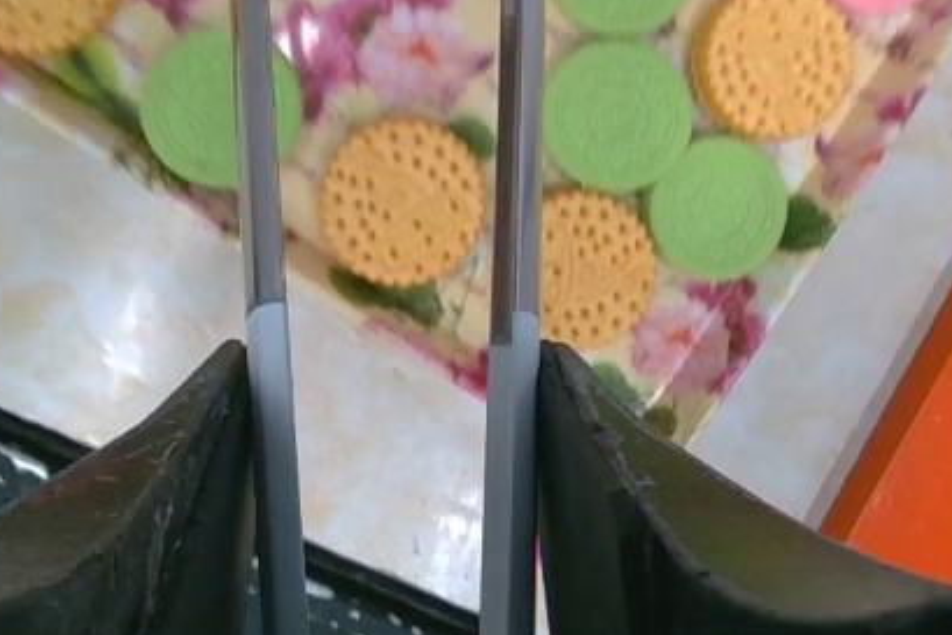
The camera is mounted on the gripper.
Panning which way, left or right, would bring the green cookie located at (715, 212) through the centre of the view before it exits?
[A] left
[B] right
-> [B] right
If someone named the wrong side of the green cookie located at (715, 212) for the orange cookie located at (399, 182) from the camera's view, which side would a correction say: left or right?
[A] left
[B] right
-> [A] left
